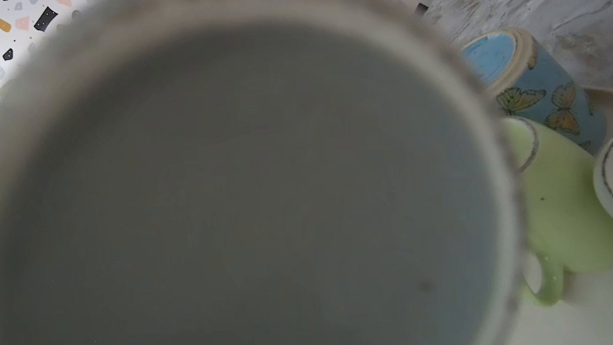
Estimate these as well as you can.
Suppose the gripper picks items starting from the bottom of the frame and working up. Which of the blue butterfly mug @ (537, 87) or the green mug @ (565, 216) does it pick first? the green mug
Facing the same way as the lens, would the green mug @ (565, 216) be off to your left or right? right
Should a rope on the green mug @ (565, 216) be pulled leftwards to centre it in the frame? yes
